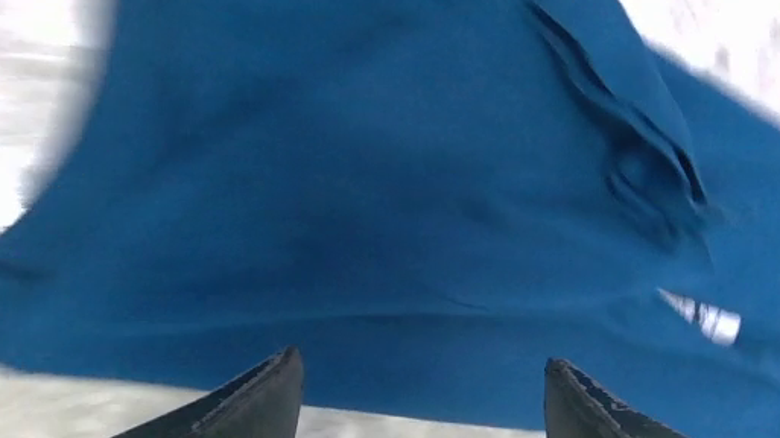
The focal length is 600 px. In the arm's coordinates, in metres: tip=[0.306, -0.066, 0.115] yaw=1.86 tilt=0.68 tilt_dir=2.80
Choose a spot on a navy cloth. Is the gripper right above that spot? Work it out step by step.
Navy cloth: pixel (397, 154)
Where the gripper would land: (321, 261)
Gap right in the image ≈ 0.031 m
Gap up in the image ≈ 0.041 m
Image right, in the arm's axes = (cos(yaw), sin(yaw)) = (cos(1.86), sin(1.86)) = (-0.285, 0.958)
Image up, in the arm's axes = (-sin(yaw), cos(yaw)) = (-0.958, -0.285)
Move = gap right × image right + gap up × image up = 0.031 × (-0.285, 0.958) + 0.041 × (-0.958, -0.285) = (-0.048, 0.018) m
New position = tip + move = (0.306, -0.066) + (-0.048, 0.018) = (0.258, -0.048) m
Distance to move = √((-0.048)² + 0.018²) = 0.051 m
Lined up (within 0.02 m)? 0.051 ≥ 0.02, so no
